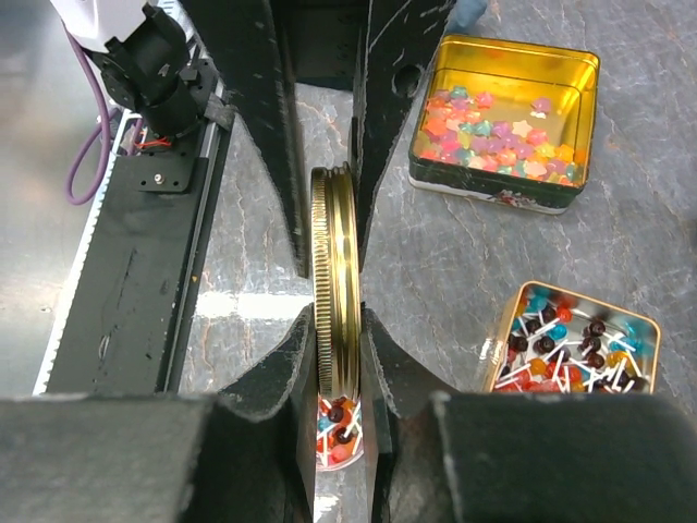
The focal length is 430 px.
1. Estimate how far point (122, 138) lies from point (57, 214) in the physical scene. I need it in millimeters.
Around 120 millimeters
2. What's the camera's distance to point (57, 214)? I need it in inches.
Around 19.7 inches
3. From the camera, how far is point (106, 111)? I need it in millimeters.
Around 492 millimeters
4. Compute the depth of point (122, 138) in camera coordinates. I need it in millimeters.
Around 534 millimeters
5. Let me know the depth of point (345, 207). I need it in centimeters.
Around 13.2 centimeters
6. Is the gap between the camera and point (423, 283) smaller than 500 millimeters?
Yes
